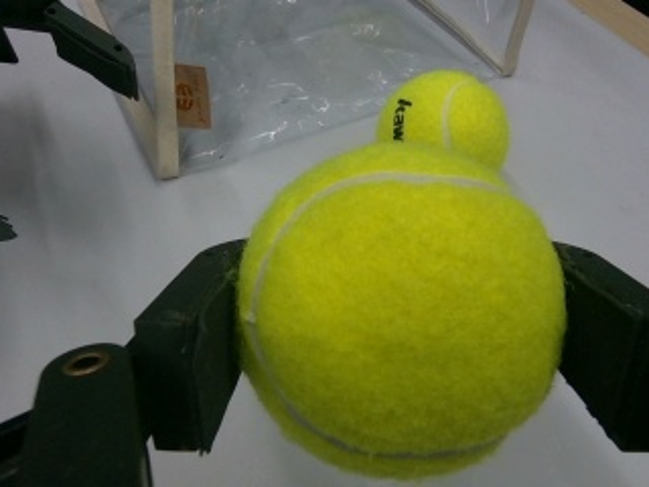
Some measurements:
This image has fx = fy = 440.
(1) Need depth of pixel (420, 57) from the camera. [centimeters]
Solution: I'd say 32.0 centimeters.
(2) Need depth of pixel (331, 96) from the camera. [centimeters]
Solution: I'd say 29.1 centimeters.
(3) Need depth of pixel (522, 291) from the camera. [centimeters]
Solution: I'd say 7.2 centimeters.
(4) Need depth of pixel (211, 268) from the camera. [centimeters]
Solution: I'd say 8.6 centimeters.
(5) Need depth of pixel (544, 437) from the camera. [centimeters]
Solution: I'd say 17.3 centimeters.
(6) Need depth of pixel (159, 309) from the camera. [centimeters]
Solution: I'd say 7.2 centimeters.
